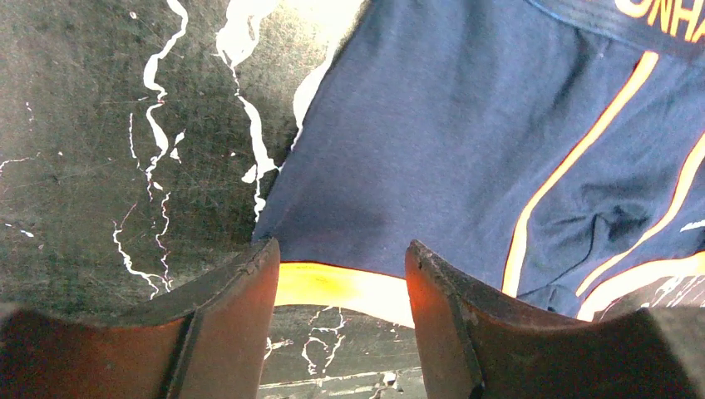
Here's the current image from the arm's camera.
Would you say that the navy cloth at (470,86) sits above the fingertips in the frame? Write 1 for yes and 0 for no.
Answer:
1
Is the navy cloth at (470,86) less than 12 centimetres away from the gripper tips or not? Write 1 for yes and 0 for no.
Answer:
1
